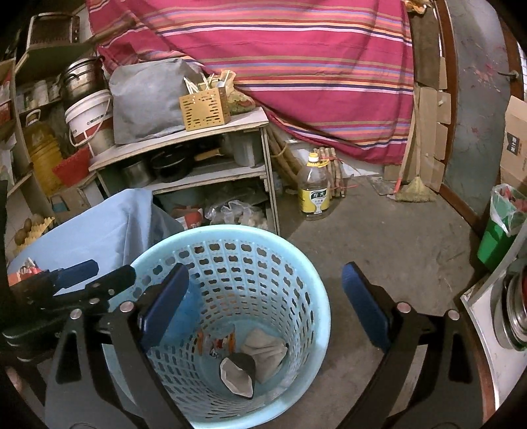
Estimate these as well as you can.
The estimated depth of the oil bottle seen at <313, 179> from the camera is 0.939 meters.
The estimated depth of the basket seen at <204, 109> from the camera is 0.601 meters.
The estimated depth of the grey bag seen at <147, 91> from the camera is 0.582 meters.
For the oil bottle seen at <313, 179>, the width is 0.156 meters.
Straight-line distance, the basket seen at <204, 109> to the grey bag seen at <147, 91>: 0.267 meters.
